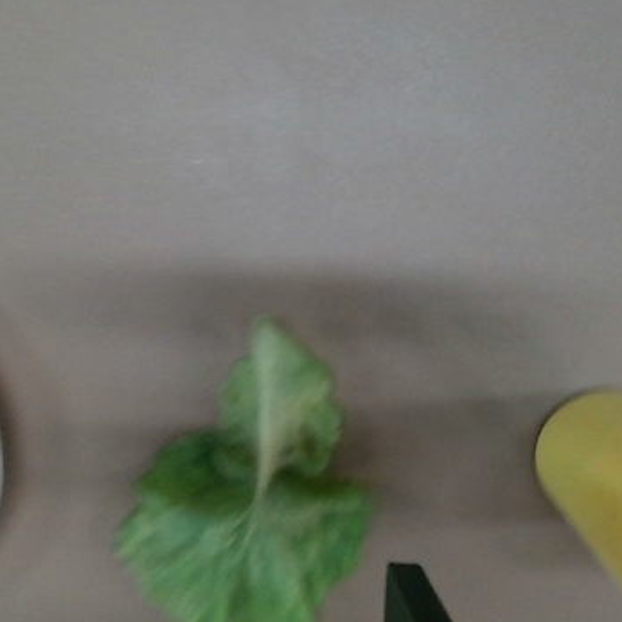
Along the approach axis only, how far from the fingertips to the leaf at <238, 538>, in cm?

16.2 centimetres.

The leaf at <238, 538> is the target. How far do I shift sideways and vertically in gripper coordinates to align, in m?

Right by 0.015 metres, then down by 0.060 metres.

